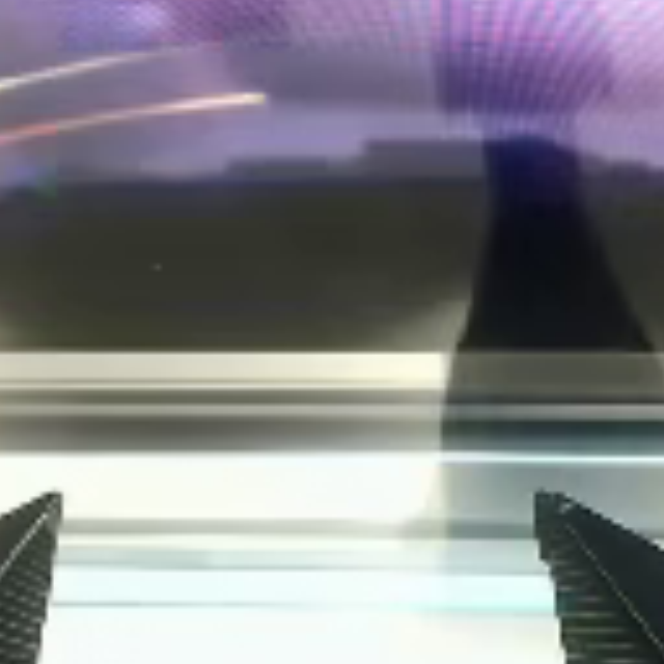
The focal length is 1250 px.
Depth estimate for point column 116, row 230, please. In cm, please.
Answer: 27.5 centimeters or so.
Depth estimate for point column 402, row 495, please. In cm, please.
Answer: 33.0 centimeters or so.
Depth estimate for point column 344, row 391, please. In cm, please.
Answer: 30.5 centimeters or so.
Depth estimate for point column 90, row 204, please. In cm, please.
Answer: 27.0 centimeters or so.
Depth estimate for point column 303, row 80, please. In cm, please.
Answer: 24.3 centimeters or so.
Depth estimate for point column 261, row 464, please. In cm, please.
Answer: 32.5 centimeters or so.
